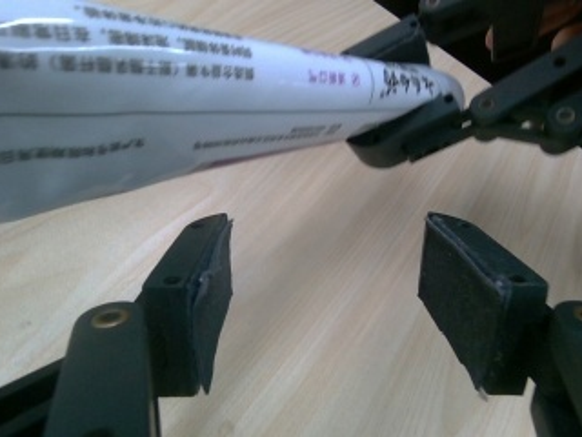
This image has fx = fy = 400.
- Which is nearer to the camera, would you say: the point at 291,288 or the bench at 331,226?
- the point at 291,288
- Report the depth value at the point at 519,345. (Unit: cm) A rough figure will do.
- about 7 centimeters
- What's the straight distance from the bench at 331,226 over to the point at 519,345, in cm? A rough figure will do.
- about 16 centimeters
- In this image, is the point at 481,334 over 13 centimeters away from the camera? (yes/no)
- no
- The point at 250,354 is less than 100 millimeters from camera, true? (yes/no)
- no
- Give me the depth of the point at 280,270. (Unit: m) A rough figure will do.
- about 0.20 meters
